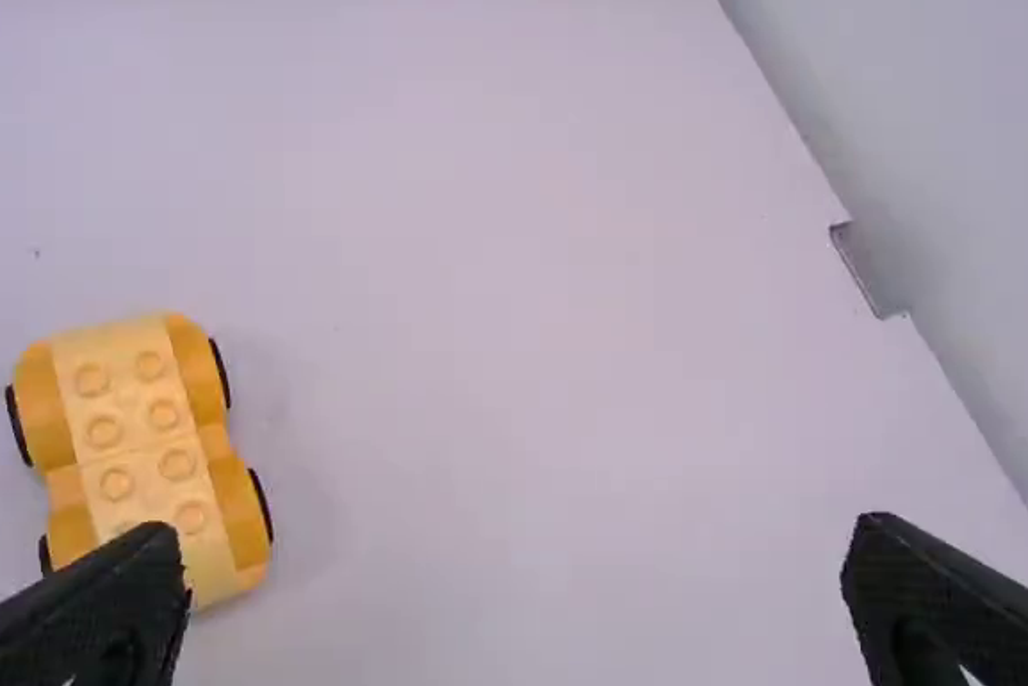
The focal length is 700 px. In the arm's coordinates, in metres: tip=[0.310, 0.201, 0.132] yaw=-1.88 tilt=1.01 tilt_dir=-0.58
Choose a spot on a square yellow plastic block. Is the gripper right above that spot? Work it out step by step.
Square yellow plastic block: at (116, 405)
Spot straight below the gripper: (316, 633)
Error right in the picture ≈ -0.072 m
Error up in the picture ≈ 0.057 m
Picture right, in the arm's axes = (cos(yaw), sin(yaw)) = (cos(-1.88), sin(-1.88)) = (-0.304, -0.953)
Picture up, in the arm's axes = (-sin(yaw), cos(yaw)) = (0.953, -0.304)
Move = error right · picture right + error up · picture up = -0.072 · (-0.304, -0.953) + 0.057 · (0.953, -0.304) = (0.076, 0.051) m
Target = tip + move = (0.310, 0.201) + (0.076, 0.051) = (0.386, 0.252) m
Length of the move = √(0.076² + 0.051²) = 0.092 m
Lined up (within 0.02 m)? 0.092 ≥ 0.02, so no
